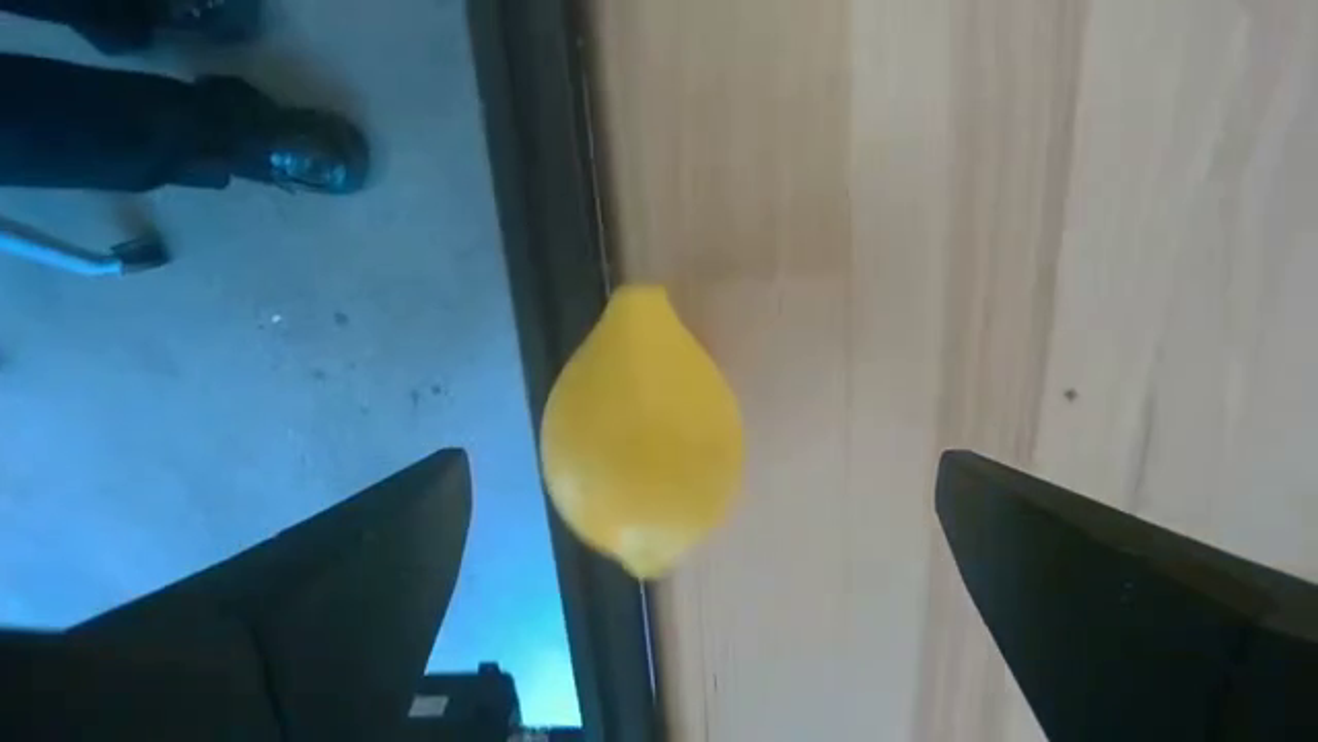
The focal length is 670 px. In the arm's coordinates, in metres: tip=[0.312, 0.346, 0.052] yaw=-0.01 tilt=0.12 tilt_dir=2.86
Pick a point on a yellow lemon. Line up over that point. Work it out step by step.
Yellow lemon: pixel (643, 419)
Where the gripper would land: (728, 408)
Offset right in the image ≈ -0.018 m
Offset up in the image ≈ -0.001 m
Image right, in the arm's axes = (cos(yaw), sin(yaw)) = (cos(-0.01), sin(-0.01)) = (1.000, -0.010)
Image up, in the arm's axes = (-sin(yaw), cos(yaw)) = (0.010, 1.000)
Move = offset right × image right + offset up × image up = -0.018 × (1.000, -0.010) + (-0.001) × (0.010, 1.000) = (-0.018, -0.001) m
New position = tip + move = (0.312, 0.346) + (-0.018, -0.001) = (0.294, 0.345) m
Distance to move = √((-0.018)² + (-0.001)²) = 0.018 m
Lined up before moving (within 0.02 m)? 0.018 < 0.02, so yes
